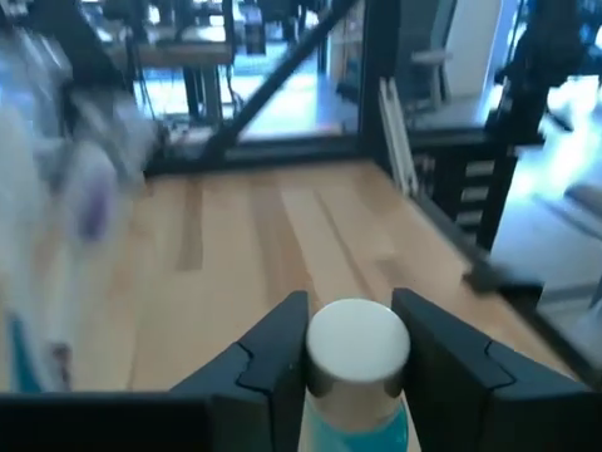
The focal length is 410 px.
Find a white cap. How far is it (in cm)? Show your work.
Pixel: (359, 340)
Endpoints: (310, 365), (404, 365)
Apparent size = 404 - 310 = 94 px
Physical size ≈ 2.0 cm
Depth = focal length · physical size / apparent size = 410 · 2.0 / 94 = 8.7 cm
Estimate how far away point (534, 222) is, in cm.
205.6
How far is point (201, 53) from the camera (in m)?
1.579
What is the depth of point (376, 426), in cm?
9.0
